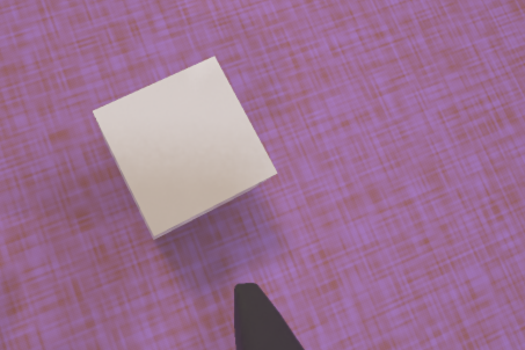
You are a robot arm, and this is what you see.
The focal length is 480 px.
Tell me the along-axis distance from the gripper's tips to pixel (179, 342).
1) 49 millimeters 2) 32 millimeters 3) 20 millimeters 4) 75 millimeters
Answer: 2)
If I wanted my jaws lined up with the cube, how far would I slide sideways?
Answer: right by 16 millimeters
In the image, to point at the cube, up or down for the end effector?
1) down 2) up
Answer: 2)
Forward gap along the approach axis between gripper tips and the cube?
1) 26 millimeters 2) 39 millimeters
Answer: 1)
